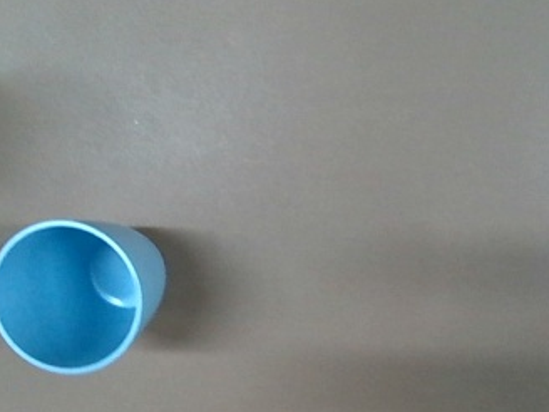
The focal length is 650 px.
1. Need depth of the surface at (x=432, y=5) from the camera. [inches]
The distance between the lens and the surface at (x=432, y=5) is 16.0 in.
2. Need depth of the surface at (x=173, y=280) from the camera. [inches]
The distance between the lens and the surface at (x=173, y=280) is 16.7 in.
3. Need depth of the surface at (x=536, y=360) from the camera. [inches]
The distance between the lens and the surface at (x=536, y=360) is 16.1 in.
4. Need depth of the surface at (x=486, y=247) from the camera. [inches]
The distance between the lens and the surface at (x=486, y=247) is 16.1 in.
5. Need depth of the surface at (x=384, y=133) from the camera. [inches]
The distance between the lens and the surface at (x=384, y=133) is 16.2 in.
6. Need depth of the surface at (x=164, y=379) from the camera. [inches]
The distance between the lens and the surface at (x=164, y=379) is 16.8 in.
